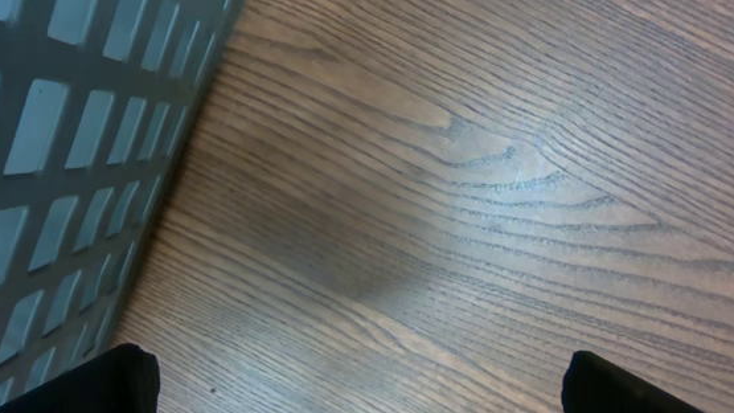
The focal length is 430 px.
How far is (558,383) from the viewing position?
259 mm

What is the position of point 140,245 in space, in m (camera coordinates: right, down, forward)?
(-0.129, 0.022, 0.239)

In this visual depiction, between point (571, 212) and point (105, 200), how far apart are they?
9.32 inches

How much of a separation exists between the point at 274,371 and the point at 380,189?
132 millimetres

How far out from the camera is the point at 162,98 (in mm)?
181

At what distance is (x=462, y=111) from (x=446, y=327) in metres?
0.13

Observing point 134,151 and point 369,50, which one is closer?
point 134,151

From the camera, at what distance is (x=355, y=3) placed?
24.1cm

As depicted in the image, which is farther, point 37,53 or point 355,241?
point 355,241

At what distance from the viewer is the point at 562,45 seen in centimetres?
23.8

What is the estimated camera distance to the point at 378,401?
0.27 metres

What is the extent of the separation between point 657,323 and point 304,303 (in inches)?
8.24

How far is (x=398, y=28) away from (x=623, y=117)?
0.13 m

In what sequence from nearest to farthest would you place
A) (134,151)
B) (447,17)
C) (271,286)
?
(134,151), (447,17), (271,286)

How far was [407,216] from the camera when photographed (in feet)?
0.83

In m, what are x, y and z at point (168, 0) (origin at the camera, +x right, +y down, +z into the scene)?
(-0.070, -0.072, 0.150)

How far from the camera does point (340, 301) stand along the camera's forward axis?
25.9 centimetres

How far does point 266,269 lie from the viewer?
259mm

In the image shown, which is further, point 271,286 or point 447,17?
point 271,286

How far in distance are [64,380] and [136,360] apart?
19mm

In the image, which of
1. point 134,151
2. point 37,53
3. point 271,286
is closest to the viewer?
point 37,53

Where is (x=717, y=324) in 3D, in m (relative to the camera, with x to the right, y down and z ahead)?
(0.204, 0.069, 0.251)

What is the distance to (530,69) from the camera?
0.24m
